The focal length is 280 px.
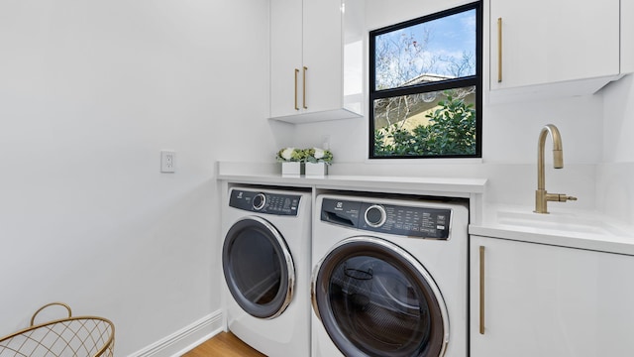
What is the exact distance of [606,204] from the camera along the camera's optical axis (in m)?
1.28

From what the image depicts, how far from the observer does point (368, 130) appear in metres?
2.11

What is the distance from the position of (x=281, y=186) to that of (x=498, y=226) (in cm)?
111

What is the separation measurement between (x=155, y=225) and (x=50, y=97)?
0.73 metres

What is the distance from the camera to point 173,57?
1.60 m

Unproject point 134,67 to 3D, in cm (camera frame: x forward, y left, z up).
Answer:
(143, 93, 56)

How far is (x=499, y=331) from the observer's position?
3.21ft

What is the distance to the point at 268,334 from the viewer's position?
5.08ft

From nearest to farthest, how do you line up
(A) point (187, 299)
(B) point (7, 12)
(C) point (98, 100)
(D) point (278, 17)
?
(B) point (7, 12), (C) point (98, 100), (A) point (187, 299), (D) point (278, 17)

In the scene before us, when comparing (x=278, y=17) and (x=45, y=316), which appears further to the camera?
(x=278, y=17)

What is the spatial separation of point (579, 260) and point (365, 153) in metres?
1.40

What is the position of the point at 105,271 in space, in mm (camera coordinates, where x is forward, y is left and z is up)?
(1338, 1007, -441)

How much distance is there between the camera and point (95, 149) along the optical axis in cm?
129

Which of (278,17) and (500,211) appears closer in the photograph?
(500,211)

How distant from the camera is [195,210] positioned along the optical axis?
5.68 feet

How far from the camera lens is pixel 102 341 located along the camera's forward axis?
1314 mm

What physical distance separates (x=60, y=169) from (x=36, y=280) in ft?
1.50

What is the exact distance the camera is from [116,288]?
4.51 feet

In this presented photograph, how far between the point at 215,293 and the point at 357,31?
2024 mm

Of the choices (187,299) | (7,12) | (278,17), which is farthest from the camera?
(278,17)

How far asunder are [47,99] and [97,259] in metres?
0.72

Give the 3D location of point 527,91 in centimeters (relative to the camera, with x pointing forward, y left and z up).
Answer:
(136, -102, 42)

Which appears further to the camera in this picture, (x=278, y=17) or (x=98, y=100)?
(x=278, y=17)
